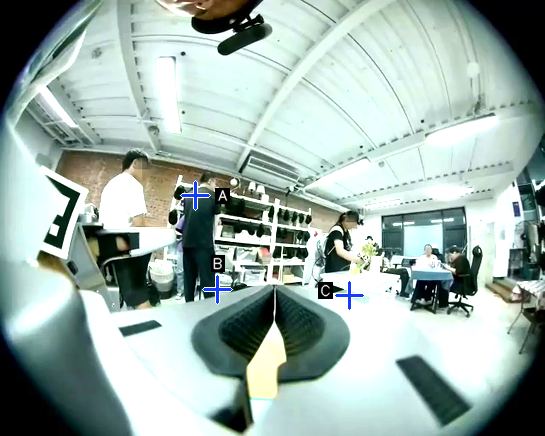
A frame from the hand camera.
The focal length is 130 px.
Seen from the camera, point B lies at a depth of 2.2 meters.
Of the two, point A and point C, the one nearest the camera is point C.
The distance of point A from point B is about 1.9 meters.
